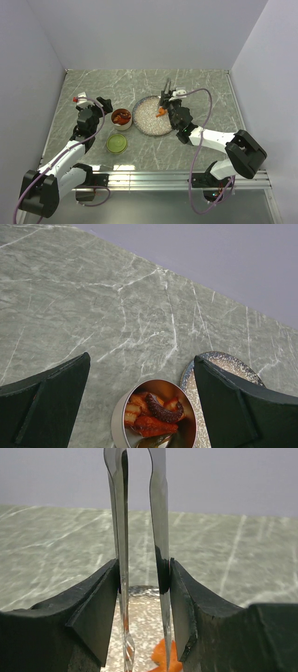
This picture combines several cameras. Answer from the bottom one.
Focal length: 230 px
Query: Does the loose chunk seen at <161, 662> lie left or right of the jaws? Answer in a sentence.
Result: Relative to the gripper, the loose chunk seen at <161, 662> is on the right.
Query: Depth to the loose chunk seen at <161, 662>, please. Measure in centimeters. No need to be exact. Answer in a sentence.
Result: The loose chunk seen at <161, 662> lies at roughly 30 cm from the camera.
